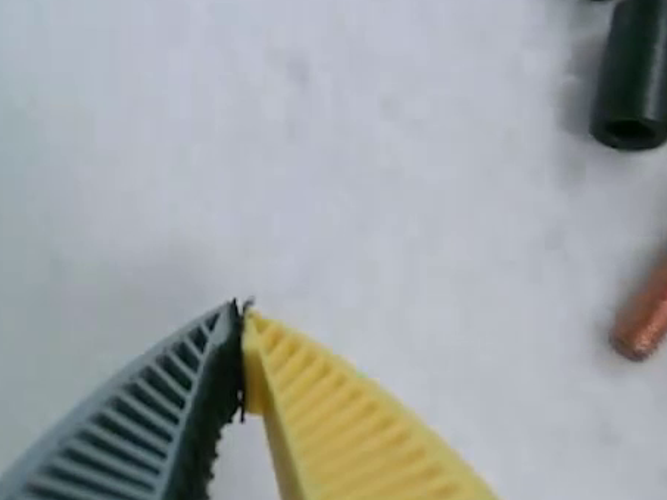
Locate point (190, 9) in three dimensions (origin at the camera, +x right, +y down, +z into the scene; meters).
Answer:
(-0.049, -0.082, 0.221)

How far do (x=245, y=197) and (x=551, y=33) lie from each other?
0.334 feet

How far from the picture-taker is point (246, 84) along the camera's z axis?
206 millimetres

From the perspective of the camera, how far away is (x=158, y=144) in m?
0.205

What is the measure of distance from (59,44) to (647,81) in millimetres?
186

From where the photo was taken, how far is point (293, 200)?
0.191 m

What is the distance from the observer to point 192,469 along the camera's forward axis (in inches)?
3.72

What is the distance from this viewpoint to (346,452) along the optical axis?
0.095 m

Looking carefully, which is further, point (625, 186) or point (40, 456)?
point (625, 186)

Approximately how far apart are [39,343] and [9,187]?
0.055 m

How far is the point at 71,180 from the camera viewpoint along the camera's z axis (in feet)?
0.677

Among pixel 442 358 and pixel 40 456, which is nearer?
pixel 40 456

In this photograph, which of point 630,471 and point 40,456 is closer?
point 40,456

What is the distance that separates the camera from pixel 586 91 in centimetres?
19.1

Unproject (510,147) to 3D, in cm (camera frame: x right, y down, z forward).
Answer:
(4.9, -2.9, 18.8)

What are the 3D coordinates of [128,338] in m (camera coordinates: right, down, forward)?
(-0.058, 0.025, 0.186)

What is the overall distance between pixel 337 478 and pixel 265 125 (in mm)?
131

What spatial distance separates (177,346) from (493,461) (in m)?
0.088

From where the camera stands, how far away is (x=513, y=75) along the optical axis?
0.194 meters

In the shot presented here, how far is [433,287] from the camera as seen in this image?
0.179 meters

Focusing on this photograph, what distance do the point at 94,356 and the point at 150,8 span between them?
12.1cm
